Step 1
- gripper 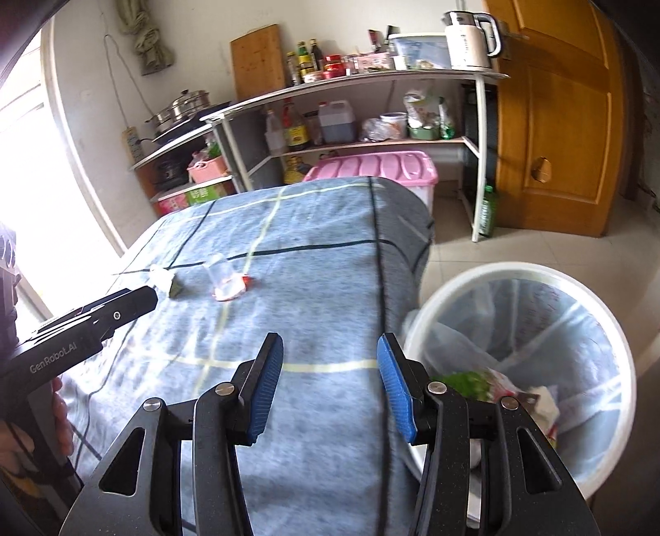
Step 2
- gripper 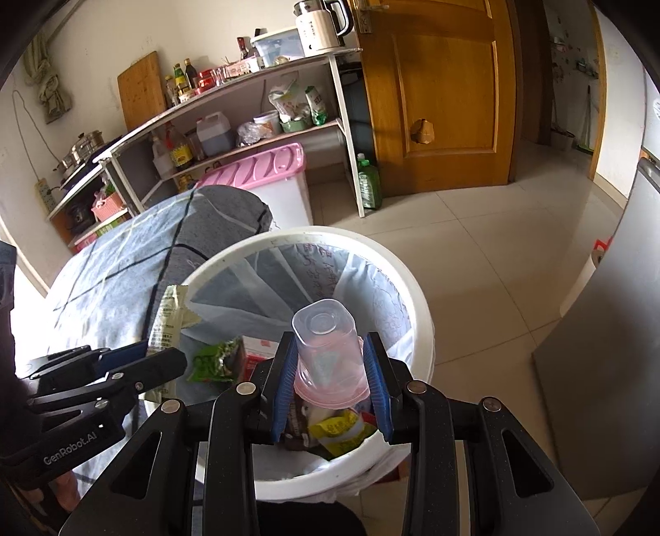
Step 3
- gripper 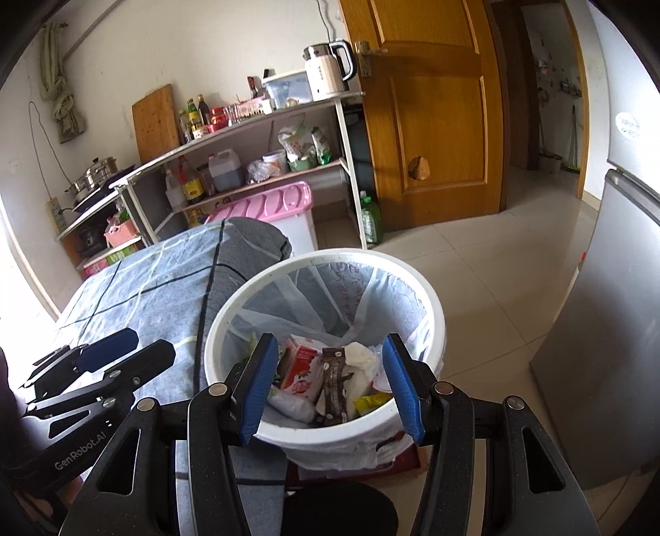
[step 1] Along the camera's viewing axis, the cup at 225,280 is eleven inches out.
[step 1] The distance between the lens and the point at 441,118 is thirty-five inches.
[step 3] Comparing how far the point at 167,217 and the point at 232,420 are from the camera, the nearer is the point at 232,420.
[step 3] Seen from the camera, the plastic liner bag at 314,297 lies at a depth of fourteen inches.
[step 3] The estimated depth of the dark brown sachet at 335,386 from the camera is ten inches.
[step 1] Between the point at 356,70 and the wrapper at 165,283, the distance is forty-six inches.
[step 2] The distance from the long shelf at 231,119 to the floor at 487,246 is fifty-three inches.
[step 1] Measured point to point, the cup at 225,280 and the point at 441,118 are forty-four inches apart.
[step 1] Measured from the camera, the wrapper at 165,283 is twelve inches away.
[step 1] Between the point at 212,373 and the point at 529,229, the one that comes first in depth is the point at 212,373.
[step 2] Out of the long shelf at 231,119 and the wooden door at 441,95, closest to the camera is the wooden door.
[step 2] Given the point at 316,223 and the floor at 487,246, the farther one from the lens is the point at 316,223.
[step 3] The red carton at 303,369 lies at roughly eleven inches from the camera.
